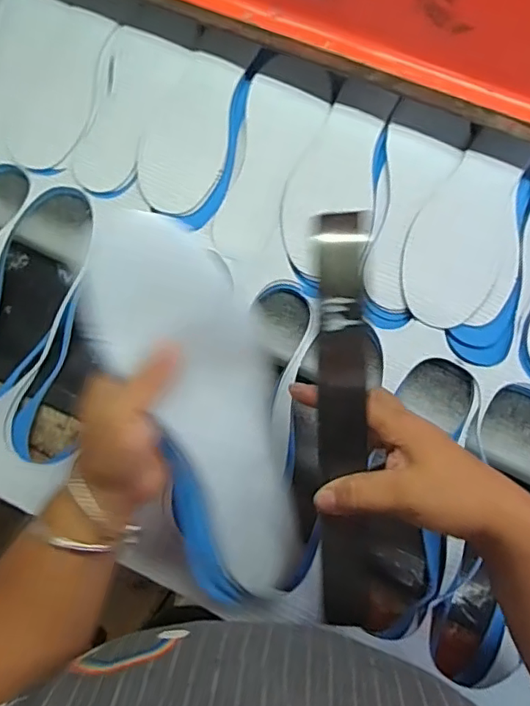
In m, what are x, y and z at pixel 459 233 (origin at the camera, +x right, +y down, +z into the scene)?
(0.200, -0.123, 0.573)

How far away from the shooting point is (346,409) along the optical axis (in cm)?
34.3

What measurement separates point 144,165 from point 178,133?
0.054m

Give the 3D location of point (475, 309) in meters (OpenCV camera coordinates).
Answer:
(0.207, -0.043, 0.550)

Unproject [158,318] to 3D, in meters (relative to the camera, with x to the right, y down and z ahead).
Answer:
(-0.067, -0.021, 0.347)

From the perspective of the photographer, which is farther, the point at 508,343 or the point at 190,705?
the point at 508,343

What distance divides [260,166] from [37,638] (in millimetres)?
482

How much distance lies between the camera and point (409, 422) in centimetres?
36.5

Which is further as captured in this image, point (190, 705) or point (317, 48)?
point (317, 48)

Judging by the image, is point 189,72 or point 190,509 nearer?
point 190,509

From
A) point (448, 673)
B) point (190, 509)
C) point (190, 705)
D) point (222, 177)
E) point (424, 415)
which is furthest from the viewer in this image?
point (222, 177)

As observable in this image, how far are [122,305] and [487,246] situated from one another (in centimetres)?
39.5

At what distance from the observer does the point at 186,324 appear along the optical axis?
0.354m

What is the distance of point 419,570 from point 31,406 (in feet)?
1.305

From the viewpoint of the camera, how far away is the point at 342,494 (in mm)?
350

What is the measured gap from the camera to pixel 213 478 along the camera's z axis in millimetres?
372

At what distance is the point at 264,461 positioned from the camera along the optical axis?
38.3 cm

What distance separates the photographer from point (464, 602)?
0.488m

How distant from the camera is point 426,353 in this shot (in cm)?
54.2

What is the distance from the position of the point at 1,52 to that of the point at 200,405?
585 mm

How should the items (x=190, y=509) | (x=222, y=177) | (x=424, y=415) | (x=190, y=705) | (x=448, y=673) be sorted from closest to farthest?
1. (x=190, y=705)
2. (x=190, y=509)
3. (x=448, y=673)
4. (x=424, y=415)
5. (x=222, y=177)

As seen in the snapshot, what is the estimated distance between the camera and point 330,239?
0.329 m

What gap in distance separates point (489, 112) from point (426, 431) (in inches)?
14.42
